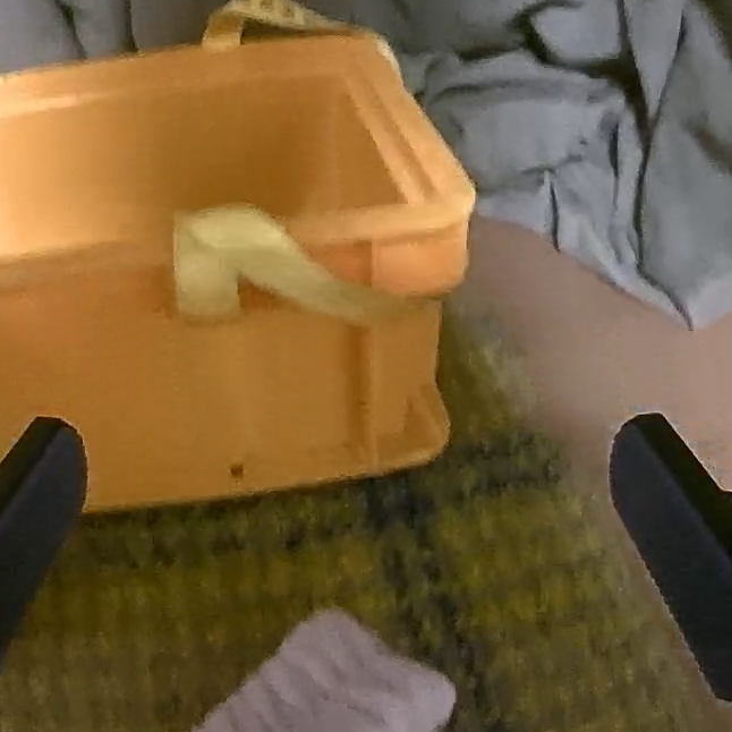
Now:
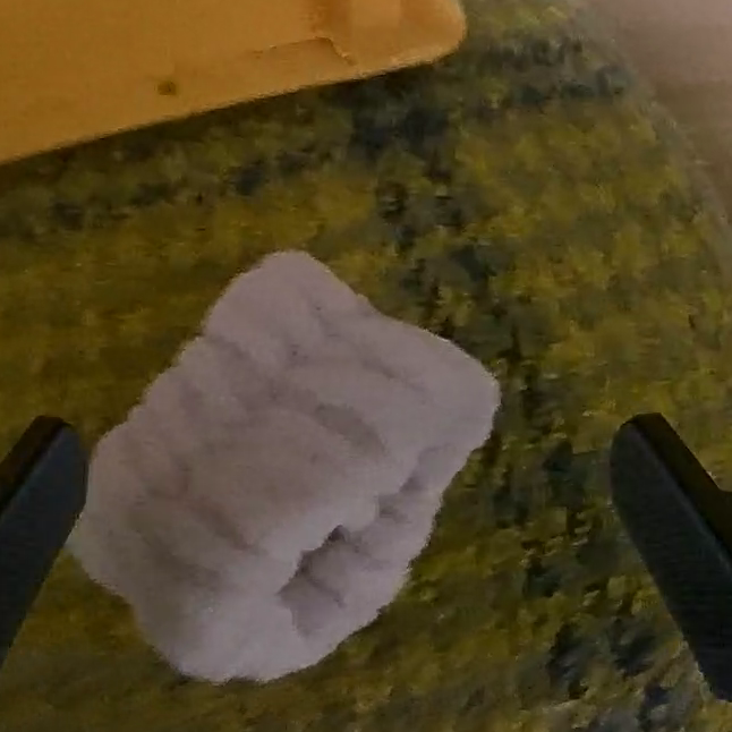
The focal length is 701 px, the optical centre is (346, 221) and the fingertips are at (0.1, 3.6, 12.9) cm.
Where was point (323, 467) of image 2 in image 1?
out of view
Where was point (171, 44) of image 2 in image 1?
[242, 444]
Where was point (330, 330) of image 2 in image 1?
[359, 662]
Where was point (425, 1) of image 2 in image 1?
[423, 421]
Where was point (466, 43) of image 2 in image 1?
[449, 443]
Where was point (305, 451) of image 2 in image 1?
[344, 724]
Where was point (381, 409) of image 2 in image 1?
[388, 708]
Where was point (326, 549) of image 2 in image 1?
out of view
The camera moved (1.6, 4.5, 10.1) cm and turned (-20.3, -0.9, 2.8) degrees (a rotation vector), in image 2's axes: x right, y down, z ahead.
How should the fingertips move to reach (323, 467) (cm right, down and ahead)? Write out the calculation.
Same point in image 1: out of view, so can't triangulate
Depth by eye ≈ 11.5 cm
Right of the camera ≈ -0.4 cm
Down from the camera ≈ 4.2 cm
Offset = (right, down, depth) − fingertips = (-0.4, 4.2, 11.5) − (0.1, 3.6, 12.9) = (-0.5, 0.6, -1.4) cm
Between the fingers? yes
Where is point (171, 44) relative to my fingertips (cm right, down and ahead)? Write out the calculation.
Same point in image 1: (242, 444)
Lens distortion: too large to triangulate
Depth by eye ≈ 20.8 cm
Right of the camera ≈ -5.4 cm
Down from the camera ≈ -5.5 cm
Offset = (right, down, depth) − fingertips = (-5.4, -5.5, 20.8) − (0.1, 3.6, 12.9) = (-5.5, -9.1, 7.9) cm
Between the fingers? no
